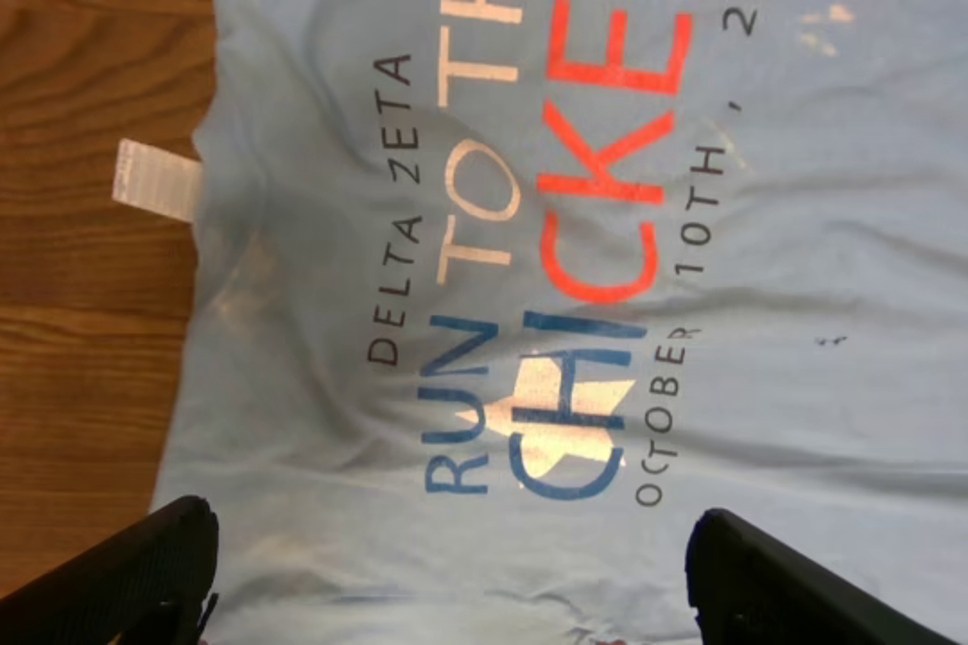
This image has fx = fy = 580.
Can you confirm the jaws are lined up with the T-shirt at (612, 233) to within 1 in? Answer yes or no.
no
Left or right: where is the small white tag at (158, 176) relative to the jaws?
Left, as far as I can tell.
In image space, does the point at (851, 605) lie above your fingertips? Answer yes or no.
No.
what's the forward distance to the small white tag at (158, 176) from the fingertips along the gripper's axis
Something like 6.9 in.
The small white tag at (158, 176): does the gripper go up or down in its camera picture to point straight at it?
Up, as the camera sees it.
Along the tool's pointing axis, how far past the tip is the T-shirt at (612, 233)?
Still 7.2 in.
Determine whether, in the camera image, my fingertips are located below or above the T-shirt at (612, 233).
The fingertips appear below the T-shirt at (612, 233) in the camera image.
